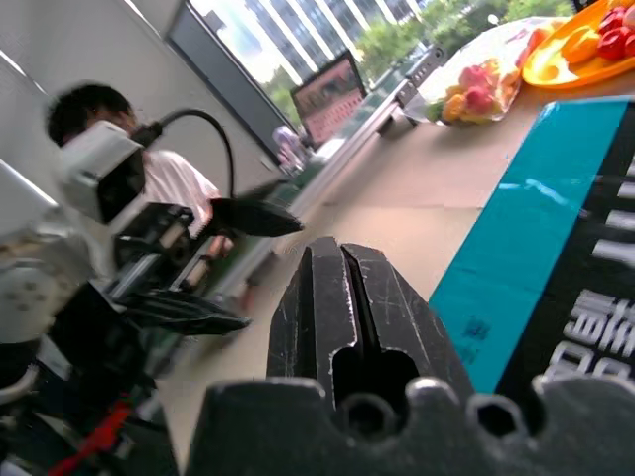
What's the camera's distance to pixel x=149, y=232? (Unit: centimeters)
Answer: 24.2 cm
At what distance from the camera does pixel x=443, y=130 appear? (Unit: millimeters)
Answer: 603 mm
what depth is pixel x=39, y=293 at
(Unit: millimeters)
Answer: 281 mm
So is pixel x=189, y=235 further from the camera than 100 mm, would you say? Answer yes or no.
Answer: Yes
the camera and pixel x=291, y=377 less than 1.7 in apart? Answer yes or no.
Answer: No
